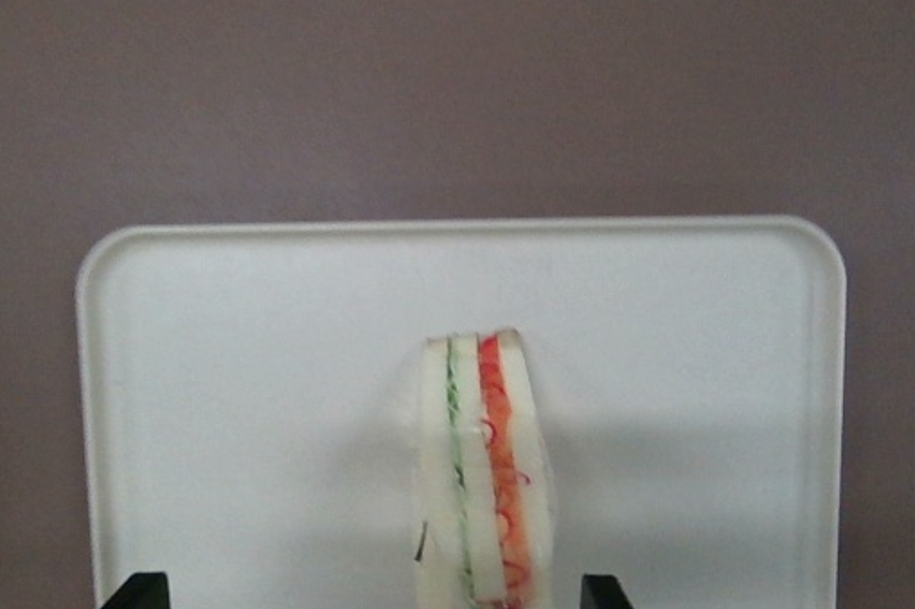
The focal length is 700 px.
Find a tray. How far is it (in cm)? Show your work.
Location: (250, 353)
Endpoints: (90, 488), (838, 473)
Size in the image = √((838 - 90)² + (488 - 473)²) = 748 px
Physical size ≈ 38.1 cm
Distance from the camera = focal length · physical size / size in the image = 700 · 38.1 / 748 = 35.7 cm
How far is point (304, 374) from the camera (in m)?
0.349
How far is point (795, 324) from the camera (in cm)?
34.9
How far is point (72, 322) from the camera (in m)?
0.348
